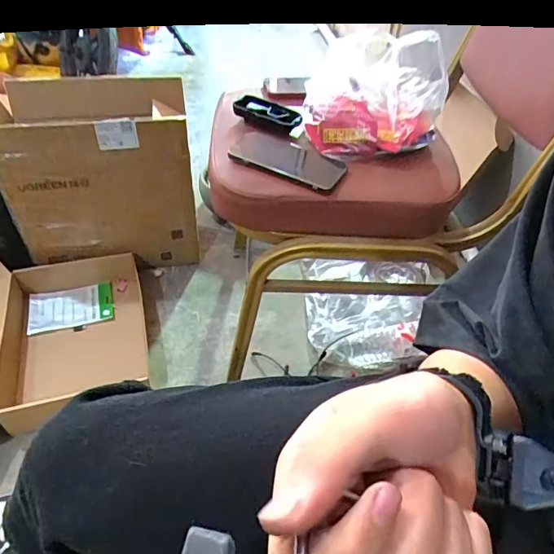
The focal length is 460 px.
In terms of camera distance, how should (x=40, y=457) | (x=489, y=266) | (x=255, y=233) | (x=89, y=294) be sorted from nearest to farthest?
(x=40, y=457) < (x=489, y=266) < (x=255, y=233) < (x=89, y=294)

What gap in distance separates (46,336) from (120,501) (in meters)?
0.831

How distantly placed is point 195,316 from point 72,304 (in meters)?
0.290

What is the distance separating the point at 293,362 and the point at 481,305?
658 mm

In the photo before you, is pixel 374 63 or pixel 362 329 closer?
pixel 374 63

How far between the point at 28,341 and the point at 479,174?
1080mm

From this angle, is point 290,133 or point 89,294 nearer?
point 290,133

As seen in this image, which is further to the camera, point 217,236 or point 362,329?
point 217,236

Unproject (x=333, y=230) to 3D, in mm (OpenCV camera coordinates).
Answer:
(83, -68, 674)

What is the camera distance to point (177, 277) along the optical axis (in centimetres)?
121.1

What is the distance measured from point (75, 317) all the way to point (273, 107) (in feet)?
2.224

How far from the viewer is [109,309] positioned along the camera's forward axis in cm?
109.0

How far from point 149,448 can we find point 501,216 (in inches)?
23.16

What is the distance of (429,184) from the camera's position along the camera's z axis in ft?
2.318

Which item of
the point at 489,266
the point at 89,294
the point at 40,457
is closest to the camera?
the point at 40,457

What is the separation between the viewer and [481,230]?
0.697 meters

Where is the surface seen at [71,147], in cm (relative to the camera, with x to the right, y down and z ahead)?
(-38.5, -24.3, 86.6)

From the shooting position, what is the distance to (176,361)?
3.325 feet

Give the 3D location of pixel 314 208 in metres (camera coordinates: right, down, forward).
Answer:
(0.052, -0.096, 0.650)

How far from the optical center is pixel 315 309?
3.760ft

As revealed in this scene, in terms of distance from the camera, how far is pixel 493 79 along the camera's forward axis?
2.131ft

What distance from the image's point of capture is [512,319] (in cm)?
33.3

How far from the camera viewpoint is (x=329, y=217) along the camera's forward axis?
657 millimetres
